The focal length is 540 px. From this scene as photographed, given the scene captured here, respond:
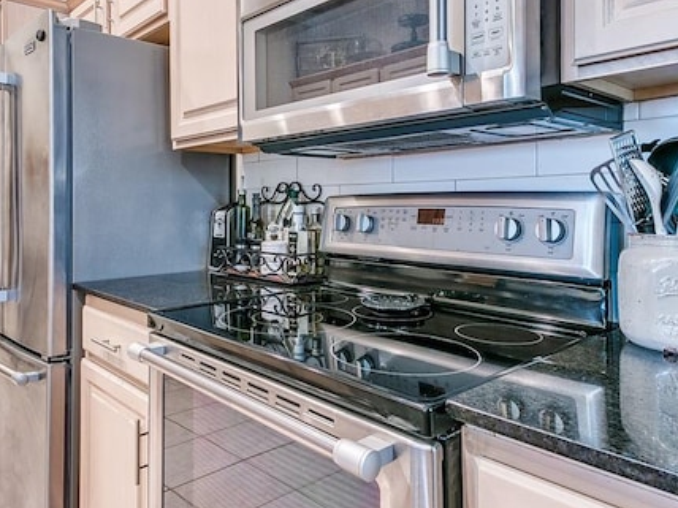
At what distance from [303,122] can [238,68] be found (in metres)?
0.33

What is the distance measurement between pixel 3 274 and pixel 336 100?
129 cm

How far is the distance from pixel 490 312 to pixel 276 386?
0.58 metres

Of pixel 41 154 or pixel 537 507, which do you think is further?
pixel 41 154

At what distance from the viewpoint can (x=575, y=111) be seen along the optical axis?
3.53 feet

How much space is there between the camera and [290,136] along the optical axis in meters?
1.37

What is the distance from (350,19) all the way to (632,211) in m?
0.69

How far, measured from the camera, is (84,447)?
1.62 m

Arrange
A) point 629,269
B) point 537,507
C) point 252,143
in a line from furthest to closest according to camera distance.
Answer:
1. point 252,143
2. point 629,269
3. point 537,507

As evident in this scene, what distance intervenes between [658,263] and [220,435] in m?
0.87

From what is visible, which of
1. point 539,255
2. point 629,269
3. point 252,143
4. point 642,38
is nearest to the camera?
point 642,38

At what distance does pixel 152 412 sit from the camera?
129 centimetres

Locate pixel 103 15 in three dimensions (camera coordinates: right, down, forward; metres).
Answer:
(-0.99, -1.00, 2.11)

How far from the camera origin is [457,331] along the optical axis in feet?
3.81

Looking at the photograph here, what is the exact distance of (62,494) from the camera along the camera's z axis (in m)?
1.64

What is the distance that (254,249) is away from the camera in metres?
1.83

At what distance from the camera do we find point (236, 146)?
6.05 ft

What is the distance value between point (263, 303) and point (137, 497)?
0.60 metres

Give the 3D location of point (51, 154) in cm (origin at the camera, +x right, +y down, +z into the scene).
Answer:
(-87, -30, 154)

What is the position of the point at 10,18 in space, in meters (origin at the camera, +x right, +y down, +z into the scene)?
(-1.51, -1.08, 2.27)

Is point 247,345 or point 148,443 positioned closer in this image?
point 247,345

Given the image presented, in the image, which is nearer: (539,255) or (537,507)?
(537,507)

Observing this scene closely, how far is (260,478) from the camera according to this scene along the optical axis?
1049 mm
